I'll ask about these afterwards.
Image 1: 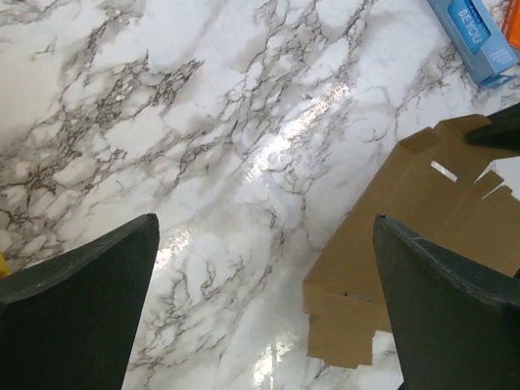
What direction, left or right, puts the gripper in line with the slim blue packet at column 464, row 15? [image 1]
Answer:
right
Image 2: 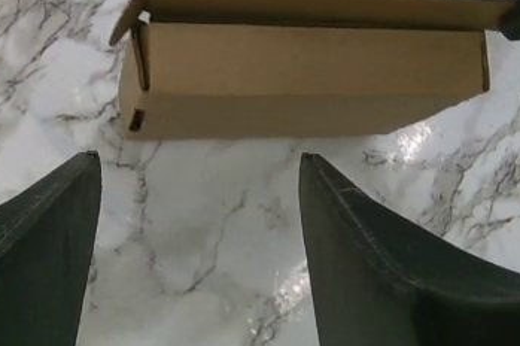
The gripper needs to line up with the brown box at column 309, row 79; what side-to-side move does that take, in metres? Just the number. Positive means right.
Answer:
0.036
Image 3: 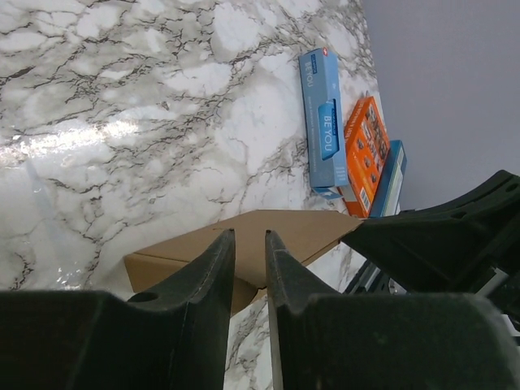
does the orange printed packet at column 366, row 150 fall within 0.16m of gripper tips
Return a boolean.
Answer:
false
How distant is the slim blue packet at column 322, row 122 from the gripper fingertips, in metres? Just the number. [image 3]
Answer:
0.257
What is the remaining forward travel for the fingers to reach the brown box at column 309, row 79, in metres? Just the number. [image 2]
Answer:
0.051
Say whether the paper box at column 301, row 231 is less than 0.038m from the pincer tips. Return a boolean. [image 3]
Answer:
false
